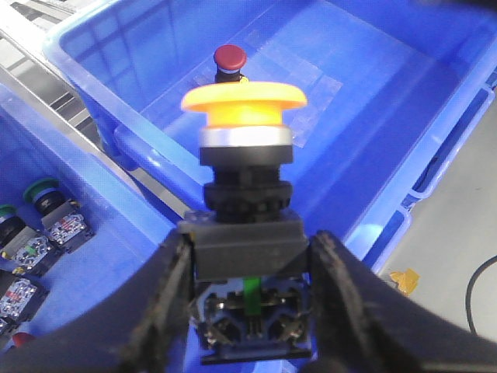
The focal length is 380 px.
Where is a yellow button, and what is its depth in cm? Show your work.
Pixel: (251, 102)
Edges: (182, 106), (306, 102)
Size in pixels = √((306 − 182)² + (106 − 102)²) = 124 px
Physical size ≈ 3.6 cm
Depth = focal length × physical size ÷ size in pixels = 380 × 3.6 ÷ 124 = 11.0 cm
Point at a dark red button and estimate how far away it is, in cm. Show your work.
Pixel: (230, 57)
Edges: (214, 57), (246, 57)
Size in pixels = 246 − 214 = 32 px
Physical size ≈ 3.8 cm
Depth = focal length × physical size ÷ size in pixels = 380 × 3.8 ÷ 32 = 45.1 cm
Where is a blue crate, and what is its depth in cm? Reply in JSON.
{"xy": [390, 71], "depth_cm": 54.9}
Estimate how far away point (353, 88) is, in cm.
53.5
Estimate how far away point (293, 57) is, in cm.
55.8
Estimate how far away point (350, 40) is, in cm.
57.7
